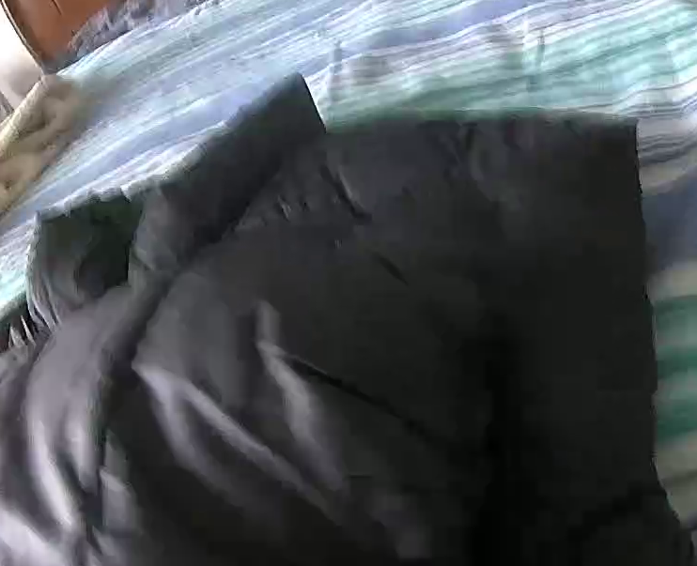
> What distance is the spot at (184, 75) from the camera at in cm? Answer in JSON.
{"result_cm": 68.4}
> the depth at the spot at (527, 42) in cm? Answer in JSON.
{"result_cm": 36.8}
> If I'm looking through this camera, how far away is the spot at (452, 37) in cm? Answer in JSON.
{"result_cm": 42.7}
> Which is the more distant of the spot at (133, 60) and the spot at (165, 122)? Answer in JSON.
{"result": "spot at (133, 60)"}
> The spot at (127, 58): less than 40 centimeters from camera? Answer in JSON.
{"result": false}
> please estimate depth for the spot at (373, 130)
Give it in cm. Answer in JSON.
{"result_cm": 28.5}
